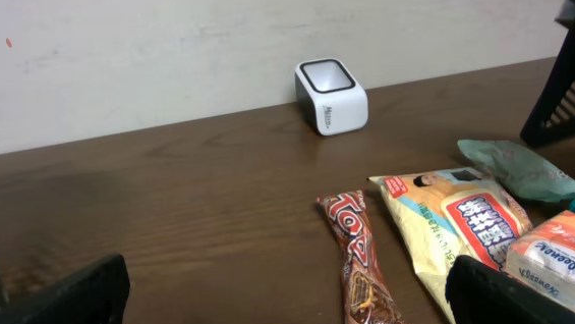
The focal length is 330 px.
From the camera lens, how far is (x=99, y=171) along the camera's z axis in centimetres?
48.1

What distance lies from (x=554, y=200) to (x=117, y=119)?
2.070 ft

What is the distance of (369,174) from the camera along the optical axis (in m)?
0.428

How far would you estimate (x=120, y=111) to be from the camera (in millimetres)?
569

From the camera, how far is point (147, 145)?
0.539 m

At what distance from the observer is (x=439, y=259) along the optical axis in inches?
10.36

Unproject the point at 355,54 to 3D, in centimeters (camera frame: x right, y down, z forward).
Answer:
(13.3, -21.0, 64.3)

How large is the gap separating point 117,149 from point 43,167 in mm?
107

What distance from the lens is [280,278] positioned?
0.984 feet

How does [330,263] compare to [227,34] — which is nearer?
[330,263]

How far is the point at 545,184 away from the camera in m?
0.345

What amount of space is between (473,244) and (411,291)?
6.4cm

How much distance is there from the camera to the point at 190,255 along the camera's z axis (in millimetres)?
331

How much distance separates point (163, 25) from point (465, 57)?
622mm

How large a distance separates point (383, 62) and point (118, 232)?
0.562 metres

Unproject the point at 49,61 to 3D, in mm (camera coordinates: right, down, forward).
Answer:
(-370, -156, 502)

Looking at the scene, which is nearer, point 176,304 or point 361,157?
point 176,304

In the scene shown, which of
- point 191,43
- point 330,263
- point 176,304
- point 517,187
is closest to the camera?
point 176,304

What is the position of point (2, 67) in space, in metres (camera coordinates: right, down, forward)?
(-0.431, -0.142, 0.489)

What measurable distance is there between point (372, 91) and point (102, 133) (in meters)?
0.522

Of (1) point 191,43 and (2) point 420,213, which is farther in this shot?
(1) point 191,43

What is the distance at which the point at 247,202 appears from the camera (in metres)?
0.397

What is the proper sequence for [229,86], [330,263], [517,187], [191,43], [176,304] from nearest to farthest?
[176,304]
[330,263]
[517,187]
[191,43]
[229,86]
